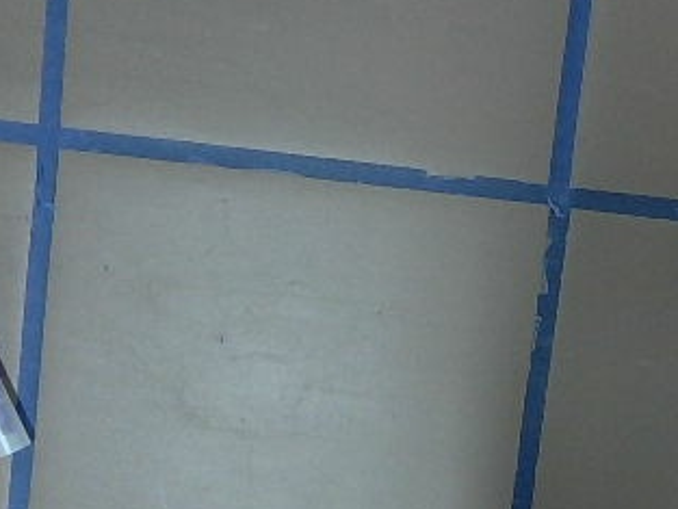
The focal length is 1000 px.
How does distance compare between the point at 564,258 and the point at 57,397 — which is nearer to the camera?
the point at 564,258

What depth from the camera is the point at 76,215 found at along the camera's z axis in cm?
49.2

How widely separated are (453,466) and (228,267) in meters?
0.14

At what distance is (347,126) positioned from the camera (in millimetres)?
474

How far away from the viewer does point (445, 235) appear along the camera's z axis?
1.551ft

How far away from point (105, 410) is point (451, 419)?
0.17m

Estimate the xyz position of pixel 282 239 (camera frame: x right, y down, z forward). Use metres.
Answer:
(-0.026, -0.007, 0.482)

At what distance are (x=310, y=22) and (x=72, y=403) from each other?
0.21 metres

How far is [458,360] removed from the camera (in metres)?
0.48

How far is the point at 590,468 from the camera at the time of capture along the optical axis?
473mm

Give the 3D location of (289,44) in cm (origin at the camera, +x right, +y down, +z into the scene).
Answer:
(-2.3, -9.7, 47.5)

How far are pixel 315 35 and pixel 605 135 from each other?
14.3cm

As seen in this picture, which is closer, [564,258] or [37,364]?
[564,258]

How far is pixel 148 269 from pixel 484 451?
18.2 centimetres

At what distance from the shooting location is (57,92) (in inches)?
19.24

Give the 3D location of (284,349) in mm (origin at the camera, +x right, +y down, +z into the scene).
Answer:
(-26, 46, 485)

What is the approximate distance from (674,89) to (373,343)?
0.607ft

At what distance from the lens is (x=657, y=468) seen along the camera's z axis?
0.47 meters

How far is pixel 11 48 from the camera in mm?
490

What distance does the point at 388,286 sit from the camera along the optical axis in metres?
0.48
